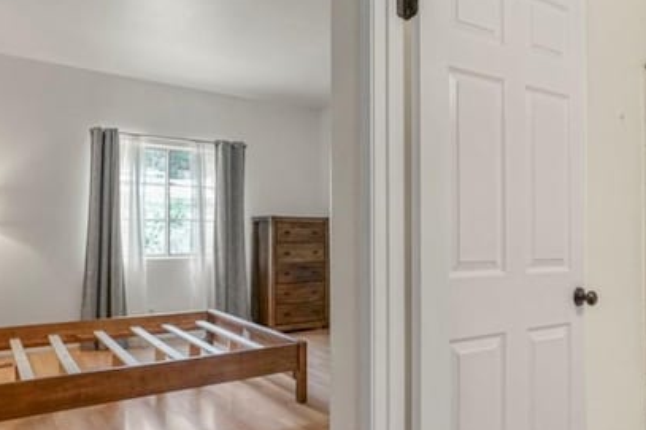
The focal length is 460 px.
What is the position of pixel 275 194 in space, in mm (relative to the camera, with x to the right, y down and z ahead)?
(-585, -241, 5544)

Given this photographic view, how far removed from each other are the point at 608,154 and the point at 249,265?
3896mm

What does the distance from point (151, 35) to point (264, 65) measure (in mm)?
1050

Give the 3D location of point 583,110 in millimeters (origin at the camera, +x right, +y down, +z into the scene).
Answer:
(901, -363, 1690)

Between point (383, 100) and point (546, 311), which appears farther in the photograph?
point (546, 311)

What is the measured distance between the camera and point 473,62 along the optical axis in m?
1.38

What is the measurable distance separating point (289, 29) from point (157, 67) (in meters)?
1.51

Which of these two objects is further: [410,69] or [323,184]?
[323,184]

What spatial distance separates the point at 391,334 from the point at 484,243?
0.40 metres

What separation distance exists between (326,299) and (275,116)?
2.24 meters

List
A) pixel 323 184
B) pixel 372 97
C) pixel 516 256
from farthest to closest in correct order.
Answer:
pixel 323 184 → pixel 516 256 → pixel 372 97

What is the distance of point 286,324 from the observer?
200 inches

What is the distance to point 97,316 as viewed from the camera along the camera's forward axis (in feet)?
13.6

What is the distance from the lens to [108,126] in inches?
175

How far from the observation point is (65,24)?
131 inches

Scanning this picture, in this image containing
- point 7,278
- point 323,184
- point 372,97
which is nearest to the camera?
point 372,97

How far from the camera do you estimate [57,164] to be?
4.19 metres

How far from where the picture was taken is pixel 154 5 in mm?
3080

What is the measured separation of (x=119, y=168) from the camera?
4.45m

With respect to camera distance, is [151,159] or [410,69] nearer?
[410,69]

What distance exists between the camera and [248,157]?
5336mm

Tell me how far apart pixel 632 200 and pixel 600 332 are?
662 millimetres

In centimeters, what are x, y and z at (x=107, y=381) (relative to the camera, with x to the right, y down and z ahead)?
(-106, 82, 219)
